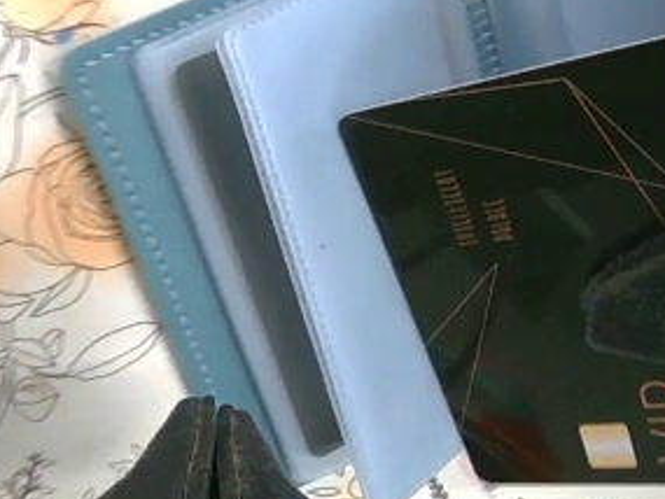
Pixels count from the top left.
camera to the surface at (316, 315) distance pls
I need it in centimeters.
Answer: Somewhere near 15.7 centimeters.
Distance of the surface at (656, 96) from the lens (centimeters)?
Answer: 13.5 centimeters or so.
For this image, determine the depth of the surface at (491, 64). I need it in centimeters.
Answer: I'd estimate 18.5 centimeters.
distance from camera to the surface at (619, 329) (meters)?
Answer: Depth: 0.150 meters.
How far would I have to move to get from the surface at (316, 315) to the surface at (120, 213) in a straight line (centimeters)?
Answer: ~4.5 centimeters
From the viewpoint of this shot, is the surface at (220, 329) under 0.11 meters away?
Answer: No
